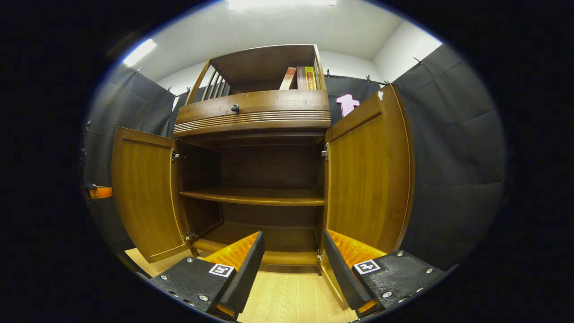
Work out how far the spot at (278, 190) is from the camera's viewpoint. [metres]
0.624 m
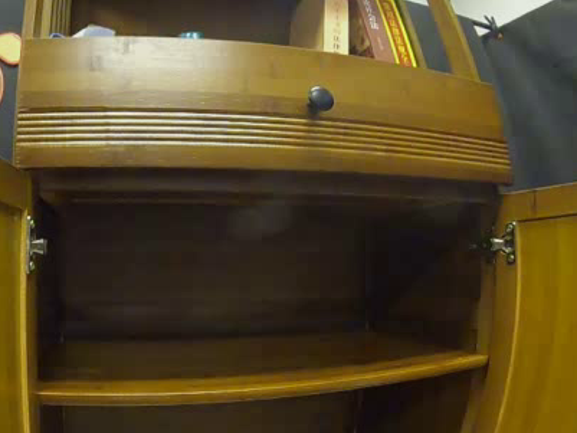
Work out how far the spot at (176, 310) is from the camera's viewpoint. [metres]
0.720 m
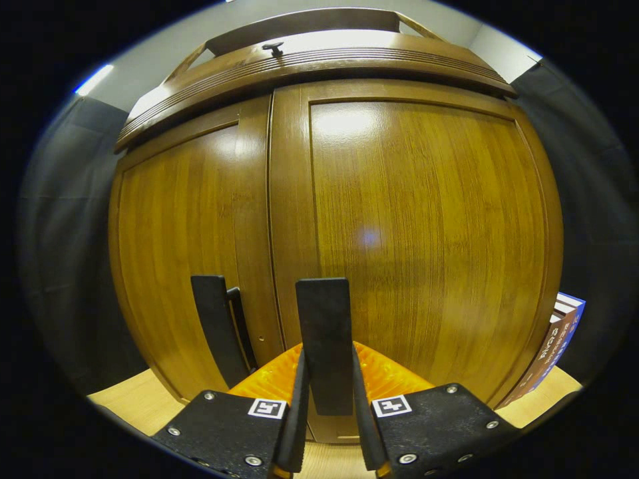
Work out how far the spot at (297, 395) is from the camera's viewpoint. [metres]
0.073 m
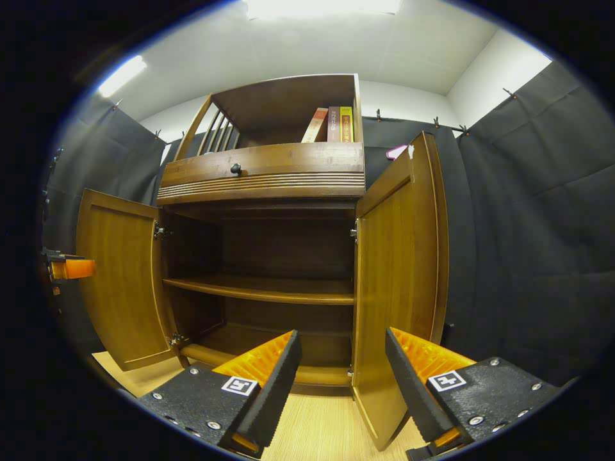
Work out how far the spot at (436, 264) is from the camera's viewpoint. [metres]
0.119 m
